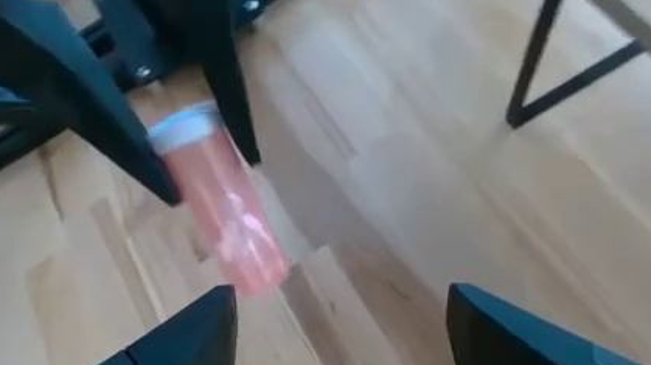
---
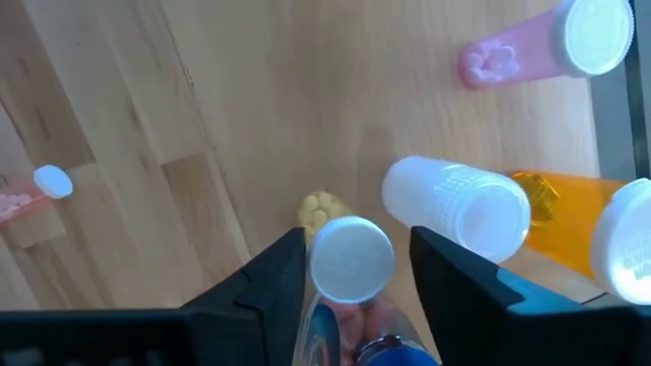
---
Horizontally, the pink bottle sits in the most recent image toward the left.
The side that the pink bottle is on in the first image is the left.
